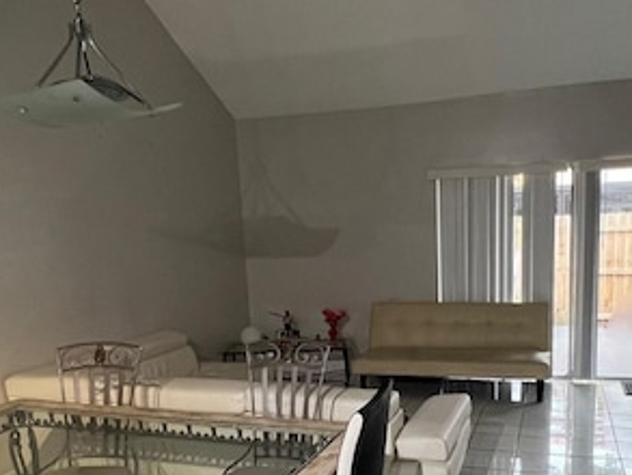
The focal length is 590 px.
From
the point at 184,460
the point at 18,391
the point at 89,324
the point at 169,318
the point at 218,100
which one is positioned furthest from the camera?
the point at 218,100

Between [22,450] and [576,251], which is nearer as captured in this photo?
[22,450]

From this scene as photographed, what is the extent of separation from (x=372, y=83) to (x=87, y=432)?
12.1 feet

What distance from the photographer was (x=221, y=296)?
535 cm

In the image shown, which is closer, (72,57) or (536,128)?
(72,57)

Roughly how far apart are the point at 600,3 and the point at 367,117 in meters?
2.03

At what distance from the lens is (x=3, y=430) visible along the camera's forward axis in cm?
234

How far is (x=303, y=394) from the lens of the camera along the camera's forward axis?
7.77ft

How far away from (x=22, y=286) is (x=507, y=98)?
381cm

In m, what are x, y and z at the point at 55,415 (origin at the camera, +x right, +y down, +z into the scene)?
(-1.08, 0.76, 2.48)

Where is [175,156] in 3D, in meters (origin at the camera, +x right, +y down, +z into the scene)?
(-1.05, -0.57, 4.88)

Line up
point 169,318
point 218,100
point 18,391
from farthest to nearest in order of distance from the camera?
point 218,100
point 169,318
point 18,391

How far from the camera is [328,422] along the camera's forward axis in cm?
224

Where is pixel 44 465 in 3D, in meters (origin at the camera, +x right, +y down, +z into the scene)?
(-0.94, 0.80, 2.05)

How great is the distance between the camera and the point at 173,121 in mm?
4881

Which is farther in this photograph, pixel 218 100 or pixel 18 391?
pixel 218 100

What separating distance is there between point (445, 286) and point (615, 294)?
1433 mm

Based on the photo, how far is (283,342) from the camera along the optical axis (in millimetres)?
5126

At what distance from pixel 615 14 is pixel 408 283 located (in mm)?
2520

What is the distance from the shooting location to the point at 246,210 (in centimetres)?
583

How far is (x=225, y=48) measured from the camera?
16.4 feet

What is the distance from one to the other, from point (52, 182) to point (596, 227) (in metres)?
3.97

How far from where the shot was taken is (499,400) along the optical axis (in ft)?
14.5
